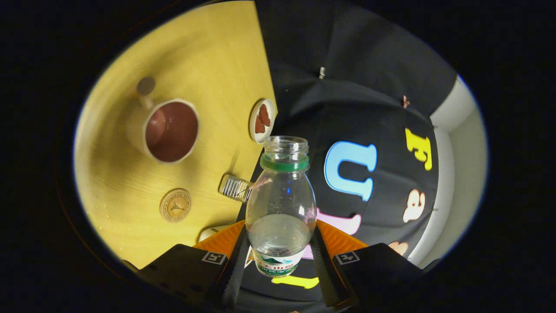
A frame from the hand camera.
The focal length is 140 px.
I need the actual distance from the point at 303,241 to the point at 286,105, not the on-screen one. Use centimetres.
about 93.9 centimetres

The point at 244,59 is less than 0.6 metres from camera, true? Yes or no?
yes

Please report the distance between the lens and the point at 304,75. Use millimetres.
about 820 millimetres

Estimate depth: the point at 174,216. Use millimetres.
about 229 millimetres

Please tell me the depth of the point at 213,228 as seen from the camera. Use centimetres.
about 36.6 centimetres

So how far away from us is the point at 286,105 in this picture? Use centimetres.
about 88.5 centimetres

